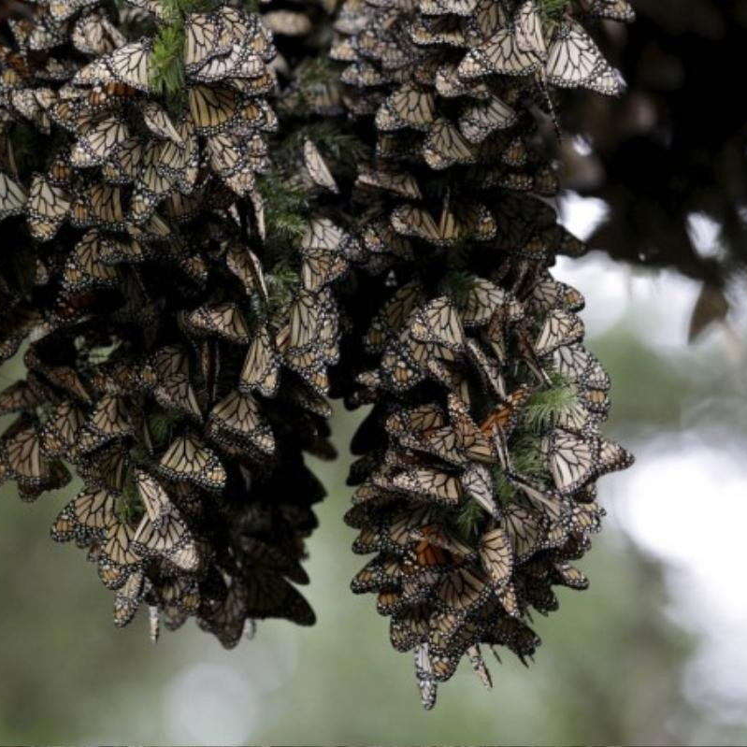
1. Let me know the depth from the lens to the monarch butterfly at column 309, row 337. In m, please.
I'd say 1.076 m.
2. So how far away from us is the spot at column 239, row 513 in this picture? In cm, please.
I'd estimate 117.7 cm.
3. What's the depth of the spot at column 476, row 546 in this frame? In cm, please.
Roughly 104.7 cm from the viewpoint.
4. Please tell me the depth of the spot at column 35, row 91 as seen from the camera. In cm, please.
The spot at column 35, row 91 sits about 110.1 cm away.
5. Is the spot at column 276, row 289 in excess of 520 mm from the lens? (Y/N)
Y.
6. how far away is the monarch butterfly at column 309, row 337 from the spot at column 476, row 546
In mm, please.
I get 149 mm.
